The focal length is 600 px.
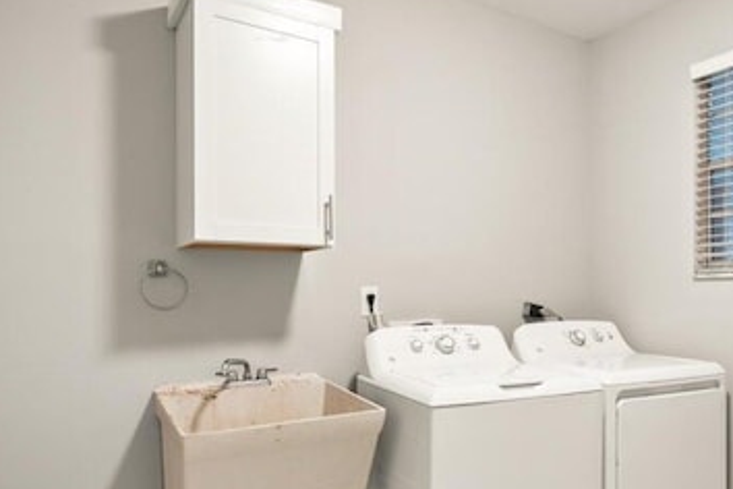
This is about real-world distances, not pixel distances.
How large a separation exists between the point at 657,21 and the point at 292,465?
252 centimetres

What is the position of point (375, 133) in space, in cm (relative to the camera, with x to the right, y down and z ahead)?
(6, -46, 258)

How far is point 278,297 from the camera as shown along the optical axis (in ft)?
7.70

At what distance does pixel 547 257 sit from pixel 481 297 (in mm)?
464

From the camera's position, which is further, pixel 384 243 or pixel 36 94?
pixel 384 243

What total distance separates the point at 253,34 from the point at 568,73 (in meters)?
1.76

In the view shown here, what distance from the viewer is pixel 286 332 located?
2351 mm

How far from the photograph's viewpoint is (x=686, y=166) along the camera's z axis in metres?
2.51

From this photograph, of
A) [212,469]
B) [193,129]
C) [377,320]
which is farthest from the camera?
[377,320]

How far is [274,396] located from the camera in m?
2.20

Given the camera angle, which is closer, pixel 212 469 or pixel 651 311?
pixel 212 469

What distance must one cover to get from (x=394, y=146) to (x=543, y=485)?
4.93 feet

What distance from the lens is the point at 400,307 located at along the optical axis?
2555 mm

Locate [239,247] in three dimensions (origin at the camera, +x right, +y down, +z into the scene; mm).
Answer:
(-423, 18, 2228)

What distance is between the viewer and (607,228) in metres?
2.93

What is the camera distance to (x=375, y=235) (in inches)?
99.9

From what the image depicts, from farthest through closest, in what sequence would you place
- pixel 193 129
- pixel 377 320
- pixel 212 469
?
1. pixel 377 320
2. pixel 193 129
3. pixel 212 469

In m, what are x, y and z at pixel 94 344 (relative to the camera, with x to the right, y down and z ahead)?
(-0.84, 0.33, 2.09)

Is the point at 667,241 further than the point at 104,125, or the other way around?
the point at 667,241

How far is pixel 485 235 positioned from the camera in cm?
278

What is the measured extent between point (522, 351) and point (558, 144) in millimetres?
1179

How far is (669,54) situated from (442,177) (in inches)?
47.8

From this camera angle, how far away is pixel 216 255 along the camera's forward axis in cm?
227
